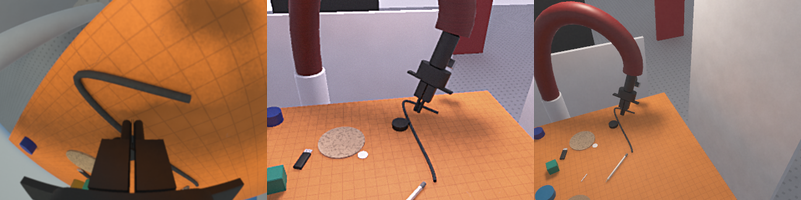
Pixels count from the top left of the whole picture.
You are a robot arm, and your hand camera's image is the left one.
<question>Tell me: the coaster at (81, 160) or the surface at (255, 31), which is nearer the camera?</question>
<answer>surface at (255, 31)</answer>
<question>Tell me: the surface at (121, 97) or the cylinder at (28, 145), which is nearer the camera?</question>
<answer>surface at (121, 97)</answer>
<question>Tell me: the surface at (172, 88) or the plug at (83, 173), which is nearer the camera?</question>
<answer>surface at (172, 88)</answer>
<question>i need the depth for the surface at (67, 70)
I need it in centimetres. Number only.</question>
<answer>12.3</answer>
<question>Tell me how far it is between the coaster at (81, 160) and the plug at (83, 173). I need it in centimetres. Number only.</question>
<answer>8.2</answer>
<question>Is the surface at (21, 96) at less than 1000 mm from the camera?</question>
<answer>No.</answer>
